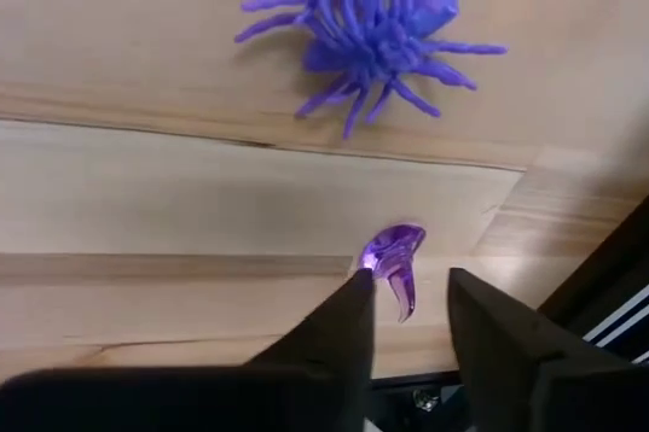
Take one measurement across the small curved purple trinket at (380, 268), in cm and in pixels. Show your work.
Physical size ≈ 1.6 cm
Edge pixels: (358, 265), (413, 273)
Size in the image = sqrt((413 - 358)^2 + (273 - 265)^2) = 56 px
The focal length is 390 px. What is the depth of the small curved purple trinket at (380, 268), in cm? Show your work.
Distance = focal length * physical size / size in the image = 390 * 1.6 / 56 = 11.1 cm
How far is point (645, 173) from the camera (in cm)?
10.3
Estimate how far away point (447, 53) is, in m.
0.069
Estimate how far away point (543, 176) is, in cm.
9.6
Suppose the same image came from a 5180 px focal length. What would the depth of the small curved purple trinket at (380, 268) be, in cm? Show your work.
Distance = focal length * physical size / size in the image = 5180 * 1.6 / 56 = 148.0 cm
